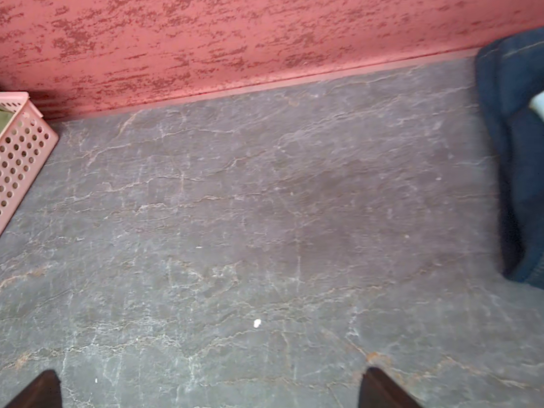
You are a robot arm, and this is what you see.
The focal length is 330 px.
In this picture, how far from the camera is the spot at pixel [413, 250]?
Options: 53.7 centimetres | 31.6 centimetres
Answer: 31.6 centimetres
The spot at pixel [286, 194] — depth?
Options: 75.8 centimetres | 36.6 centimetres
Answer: 36.6 centimetres
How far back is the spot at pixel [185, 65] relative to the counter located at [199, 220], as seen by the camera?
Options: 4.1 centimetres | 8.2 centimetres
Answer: 8.2 centimetres
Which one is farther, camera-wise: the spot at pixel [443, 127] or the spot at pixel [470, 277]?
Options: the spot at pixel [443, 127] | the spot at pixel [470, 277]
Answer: the spot at pixel [443, 127]
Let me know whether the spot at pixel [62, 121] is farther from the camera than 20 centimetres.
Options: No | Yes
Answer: Yes
